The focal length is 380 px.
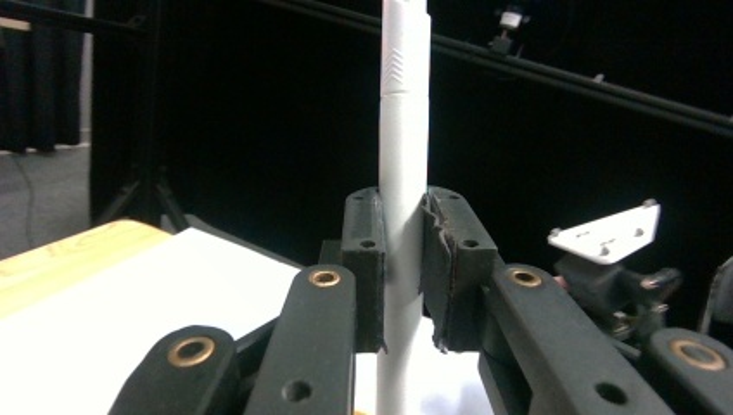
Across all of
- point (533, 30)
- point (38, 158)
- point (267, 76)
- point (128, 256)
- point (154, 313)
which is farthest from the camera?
point (38, 158)

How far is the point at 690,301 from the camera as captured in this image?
0.884m

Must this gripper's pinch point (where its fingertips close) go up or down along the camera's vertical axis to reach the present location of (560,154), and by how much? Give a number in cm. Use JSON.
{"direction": "up", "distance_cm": 13.2}

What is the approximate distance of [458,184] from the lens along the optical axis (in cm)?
98.9

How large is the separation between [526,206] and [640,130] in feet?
0.963

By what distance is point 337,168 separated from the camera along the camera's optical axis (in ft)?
3.504

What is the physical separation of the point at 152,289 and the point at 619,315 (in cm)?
38.7

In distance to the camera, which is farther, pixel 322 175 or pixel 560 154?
pixel 322 175

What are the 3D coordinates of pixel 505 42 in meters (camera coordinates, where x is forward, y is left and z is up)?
(0.862, -0.326, 0.381)

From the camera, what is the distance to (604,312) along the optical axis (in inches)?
9.38

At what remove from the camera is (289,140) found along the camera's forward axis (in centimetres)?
109.9

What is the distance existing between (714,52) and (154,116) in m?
1.452

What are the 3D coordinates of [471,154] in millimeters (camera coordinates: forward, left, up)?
(964, -274, 134)

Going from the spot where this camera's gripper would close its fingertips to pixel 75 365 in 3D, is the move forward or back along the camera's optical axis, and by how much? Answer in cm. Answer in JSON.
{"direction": "forward", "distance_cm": 15.4}

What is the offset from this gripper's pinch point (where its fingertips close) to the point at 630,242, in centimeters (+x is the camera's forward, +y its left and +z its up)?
(11.8, -15.4, -1.6)

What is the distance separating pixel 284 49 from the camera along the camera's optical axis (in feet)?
3.401

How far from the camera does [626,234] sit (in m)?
0.237

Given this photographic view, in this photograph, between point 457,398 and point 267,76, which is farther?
point 267,76

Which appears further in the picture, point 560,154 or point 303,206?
point 303,206

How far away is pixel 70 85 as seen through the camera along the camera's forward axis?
1970 mm

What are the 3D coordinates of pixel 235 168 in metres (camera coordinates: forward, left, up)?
(1.198, 0.412, 0.123)

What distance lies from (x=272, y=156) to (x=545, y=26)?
0.798 metres

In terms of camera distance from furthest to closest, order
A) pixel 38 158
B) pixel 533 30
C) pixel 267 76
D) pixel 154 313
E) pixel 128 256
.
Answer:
pixel 38 158, pixel 267 76, pixel 533 30, pixel 128 256, pixel 154 313

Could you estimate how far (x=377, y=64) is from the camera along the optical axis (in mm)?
967

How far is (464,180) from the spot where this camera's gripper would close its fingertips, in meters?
0.910

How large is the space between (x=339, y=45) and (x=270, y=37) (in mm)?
212

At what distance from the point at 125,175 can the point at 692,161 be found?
1662 mm
